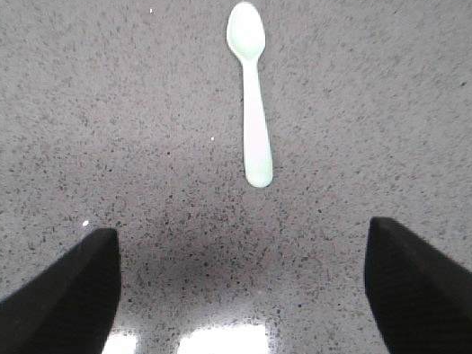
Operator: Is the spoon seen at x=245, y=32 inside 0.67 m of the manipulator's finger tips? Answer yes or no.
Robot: Yes.
